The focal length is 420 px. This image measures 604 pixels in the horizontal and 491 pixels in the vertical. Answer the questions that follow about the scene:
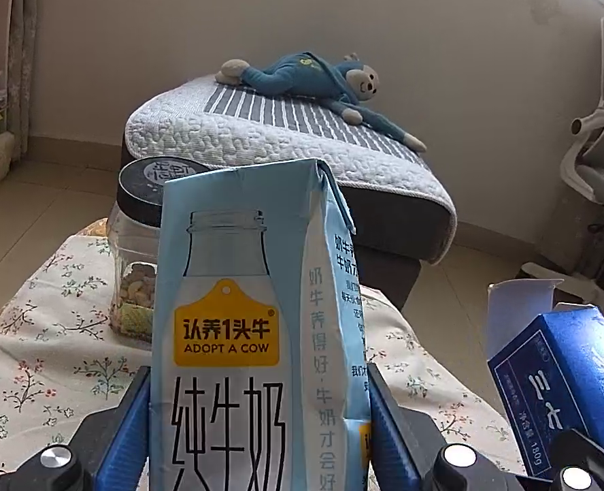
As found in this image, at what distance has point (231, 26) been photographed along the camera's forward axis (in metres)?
1.05

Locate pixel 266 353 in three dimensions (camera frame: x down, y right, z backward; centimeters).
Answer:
(2.5, -0.8, -9.7)

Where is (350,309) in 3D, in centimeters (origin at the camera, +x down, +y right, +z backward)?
(1.6, 1.2, -10.3)

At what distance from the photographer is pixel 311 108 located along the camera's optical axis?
34.21 inches

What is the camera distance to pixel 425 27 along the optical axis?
1066 millimetres

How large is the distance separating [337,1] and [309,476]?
1193 mm

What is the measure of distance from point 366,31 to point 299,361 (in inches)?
46.46

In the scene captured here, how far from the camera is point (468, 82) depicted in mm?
1151

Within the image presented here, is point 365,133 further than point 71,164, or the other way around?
point 71,164

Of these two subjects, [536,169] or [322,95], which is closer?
[322,95]

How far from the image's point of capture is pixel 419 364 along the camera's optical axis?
47.0 centimetres

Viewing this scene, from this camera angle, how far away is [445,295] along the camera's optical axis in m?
1.13

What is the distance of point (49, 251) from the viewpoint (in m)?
0.84

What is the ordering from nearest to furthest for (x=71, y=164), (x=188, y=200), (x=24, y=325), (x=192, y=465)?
(x=192, y=465)
(x=188, y=200)
(x=24, y=325)
(x=71, y=164)

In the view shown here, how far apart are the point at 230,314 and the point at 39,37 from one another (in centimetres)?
134.8

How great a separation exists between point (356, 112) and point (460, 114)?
21.31 inches

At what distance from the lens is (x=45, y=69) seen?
1.04m

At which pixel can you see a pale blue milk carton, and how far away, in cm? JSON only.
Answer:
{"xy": [247, 366], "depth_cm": 9.6}
